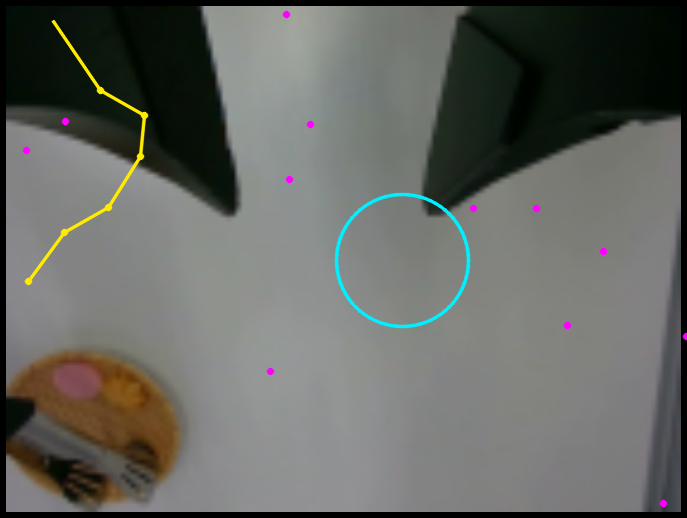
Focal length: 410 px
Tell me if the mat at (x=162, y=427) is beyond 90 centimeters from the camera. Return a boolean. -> False
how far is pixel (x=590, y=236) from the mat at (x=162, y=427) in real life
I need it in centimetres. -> Roughly 46.4 centimeters
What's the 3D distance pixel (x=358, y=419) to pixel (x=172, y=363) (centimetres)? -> Roughly 20.2 centimeters
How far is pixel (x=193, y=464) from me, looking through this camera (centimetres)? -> Roughly 44.6 centimeters
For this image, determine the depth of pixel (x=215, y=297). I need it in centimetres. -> Roughly 40.0 centimeters
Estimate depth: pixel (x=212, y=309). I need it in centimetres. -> Roughly 40.3 centimeters
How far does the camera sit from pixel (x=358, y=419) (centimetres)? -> Roughly 43.4 centimeters
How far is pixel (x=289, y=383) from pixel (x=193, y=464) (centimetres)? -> Roughly 14.6 centimeters
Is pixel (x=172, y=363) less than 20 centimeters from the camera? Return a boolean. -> False
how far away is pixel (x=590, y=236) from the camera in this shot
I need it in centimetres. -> Roughly 38.9 centimeters
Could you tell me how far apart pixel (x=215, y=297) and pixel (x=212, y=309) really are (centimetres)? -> Roughly 1.3 centimeters
